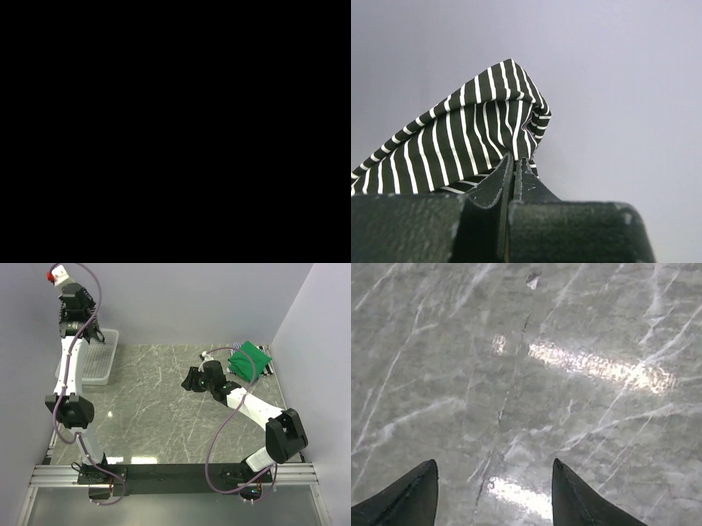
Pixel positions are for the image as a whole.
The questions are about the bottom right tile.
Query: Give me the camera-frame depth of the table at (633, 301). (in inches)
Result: approx. 11.0 in
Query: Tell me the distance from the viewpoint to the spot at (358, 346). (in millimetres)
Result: approx. 397 mm
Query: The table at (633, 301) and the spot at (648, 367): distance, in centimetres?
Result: approx. 4.6 cm
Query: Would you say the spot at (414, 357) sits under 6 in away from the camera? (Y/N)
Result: N
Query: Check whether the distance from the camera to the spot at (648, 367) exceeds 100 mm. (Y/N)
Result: Y
